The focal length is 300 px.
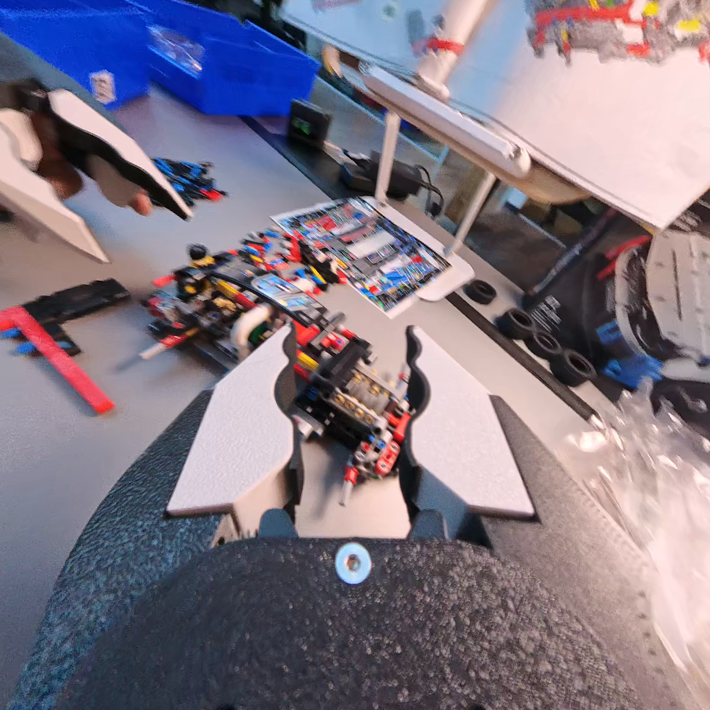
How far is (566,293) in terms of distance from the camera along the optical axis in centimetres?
37.8

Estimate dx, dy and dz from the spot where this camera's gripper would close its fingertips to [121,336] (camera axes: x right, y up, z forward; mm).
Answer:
(-169, -1, 63)

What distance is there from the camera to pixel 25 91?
19.1 centimetres

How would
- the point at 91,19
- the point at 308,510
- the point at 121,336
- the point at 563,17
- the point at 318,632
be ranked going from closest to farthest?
1. the point at 318,632
2. the point at 308,510
3. the point at 121,336
4. the point at 563,17
5. the point at 91,19

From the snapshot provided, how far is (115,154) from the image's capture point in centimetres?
21.4

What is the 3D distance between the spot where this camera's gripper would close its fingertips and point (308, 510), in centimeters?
11.8

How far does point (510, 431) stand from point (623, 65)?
33.9cm

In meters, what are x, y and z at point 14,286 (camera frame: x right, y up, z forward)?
(-0.243, 0.049, 0.213)

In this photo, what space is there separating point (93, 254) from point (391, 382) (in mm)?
227

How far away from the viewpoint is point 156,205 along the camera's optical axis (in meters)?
0.320

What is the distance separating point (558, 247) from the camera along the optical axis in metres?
3.046

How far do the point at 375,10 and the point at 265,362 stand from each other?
1.340ft

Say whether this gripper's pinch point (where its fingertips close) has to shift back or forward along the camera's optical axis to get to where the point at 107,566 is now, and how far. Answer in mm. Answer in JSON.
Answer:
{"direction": "back", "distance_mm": 100}

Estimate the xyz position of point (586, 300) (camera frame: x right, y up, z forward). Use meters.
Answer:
(0.281, 0.067, 0.361)

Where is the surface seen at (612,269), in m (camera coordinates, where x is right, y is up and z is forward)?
(0.290, 0.096, 0.335)

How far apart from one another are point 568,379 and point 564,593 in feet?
1.213

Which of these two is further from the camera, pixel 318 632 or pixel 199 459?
pixel 199 459

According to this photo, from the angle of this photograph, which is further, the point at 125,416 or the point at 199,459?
the point at 125,416

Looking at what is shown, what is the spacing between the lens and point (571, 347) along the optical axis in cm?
38.6

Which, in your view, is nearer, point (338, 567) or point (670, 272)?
point (338, 567)

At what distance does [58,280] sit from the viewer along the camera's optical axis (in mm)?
228

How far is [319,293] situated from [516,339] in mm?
256

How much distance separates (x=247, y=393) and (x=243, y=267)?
145 mm

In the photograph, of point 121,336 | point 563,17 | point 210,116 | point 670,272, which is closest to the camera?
point 121,336

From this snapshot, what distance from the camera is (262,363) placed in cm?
10.4

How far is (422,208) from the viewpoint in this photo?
86.4 cm

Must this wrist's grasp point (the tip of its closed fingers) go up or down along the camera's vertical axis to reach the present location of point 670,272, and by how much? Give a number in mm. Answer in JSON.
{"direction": "up", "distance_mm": 68}
